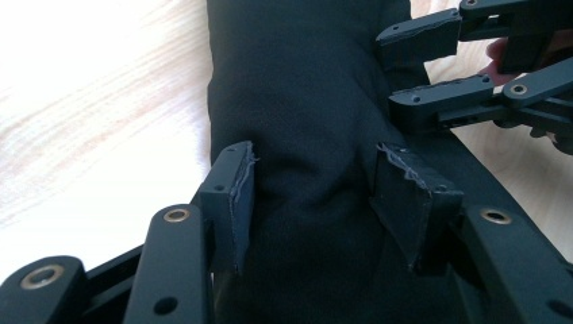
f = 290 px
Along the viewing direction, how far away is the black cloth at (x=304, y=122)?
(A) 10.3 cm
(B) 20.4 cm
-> (A)
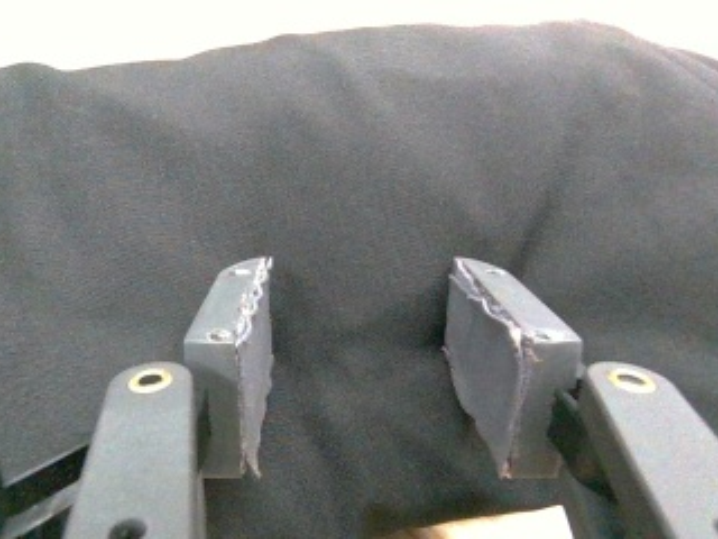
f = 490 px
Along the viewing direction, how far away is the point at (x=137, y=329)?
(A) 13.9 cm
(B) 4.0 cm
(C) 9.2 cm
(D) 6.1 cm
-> (C)
